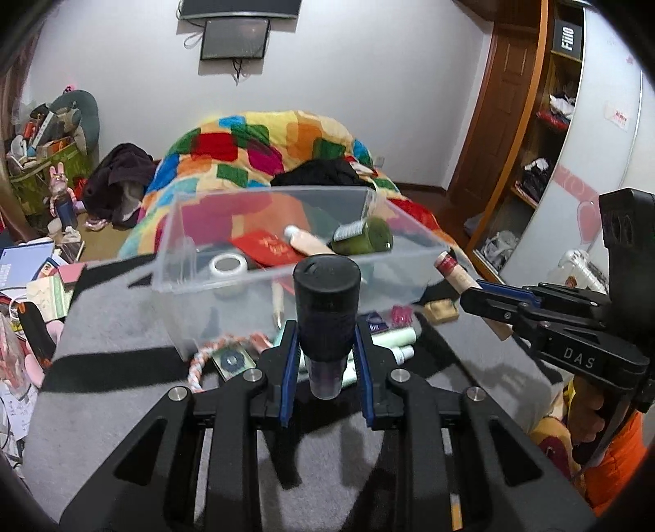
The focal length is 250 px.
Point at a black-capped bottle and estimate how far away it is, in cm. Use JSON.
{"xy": [328, 311], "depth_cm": 8.9}
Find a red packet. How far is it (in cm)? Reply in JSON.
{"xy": [268, 250], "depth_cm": 27.0}
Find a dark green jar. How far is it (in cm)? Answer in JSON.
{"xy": [369, 237], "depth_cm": 23.1}
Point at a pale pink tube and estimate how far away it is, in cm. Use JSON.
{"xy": [307, 244], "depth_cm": 28.5}
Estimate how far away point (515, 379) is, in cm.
18.7
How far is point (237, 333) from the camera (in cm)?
17.8
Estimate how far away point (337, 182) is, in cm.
74.2
